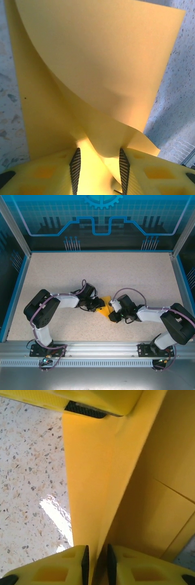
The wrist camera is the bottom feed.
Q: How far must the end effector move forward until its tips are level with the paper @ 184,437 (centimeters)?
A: 2.0 centimeters forward.
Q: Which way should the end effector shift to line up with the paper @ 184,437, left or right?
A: Right, as far as I can tell.
